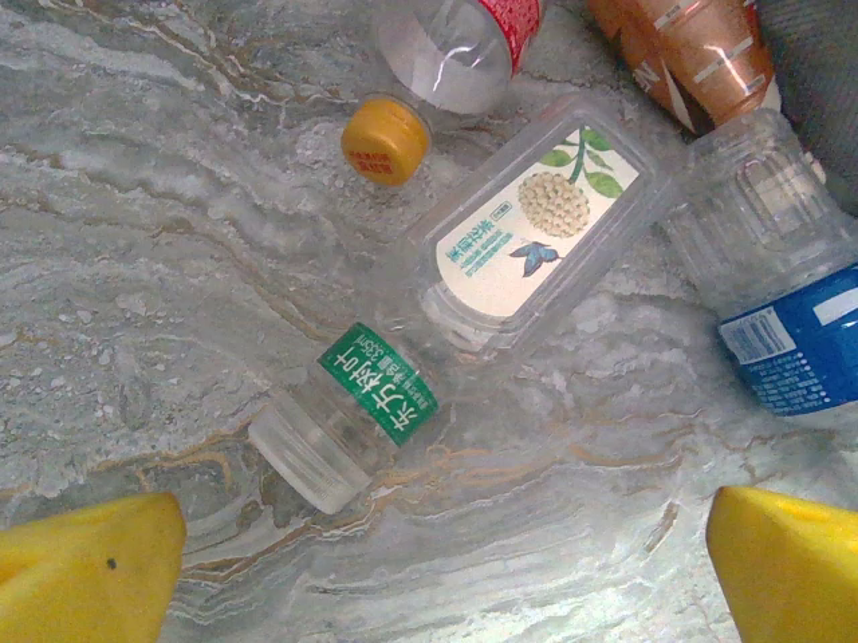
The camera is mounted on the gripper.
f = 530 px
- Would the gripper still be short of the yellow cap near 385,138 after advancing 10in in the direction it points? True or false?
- false
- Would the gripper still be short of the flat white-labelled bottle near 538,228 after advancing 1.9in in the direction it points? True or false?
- true
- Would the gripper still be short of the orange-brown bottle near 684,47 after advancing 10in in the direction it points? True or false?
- false
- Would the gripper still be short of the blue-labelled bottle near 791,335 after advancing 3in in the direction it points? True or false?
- true
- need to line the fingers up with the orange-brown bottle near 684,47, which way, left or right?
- Hmm, right.
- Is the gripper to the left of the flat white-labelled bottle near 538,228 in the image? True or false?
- true
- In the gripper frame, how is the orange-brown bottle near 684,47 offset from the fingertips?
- It's 4.5in right, 3.3in up and 8.4in forward.
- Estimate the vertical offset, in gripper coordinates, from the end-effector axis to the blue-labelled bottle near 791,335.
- The gripper should go 0.9in down.
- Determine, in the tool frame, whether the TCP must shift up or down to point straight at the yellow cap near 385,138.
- It's up in the gripper's frame.
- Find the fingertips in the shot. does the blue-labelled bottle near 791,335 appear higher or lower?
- In the shot, the blue-labelled bottle near 791,335 appears higher than the fingertips.
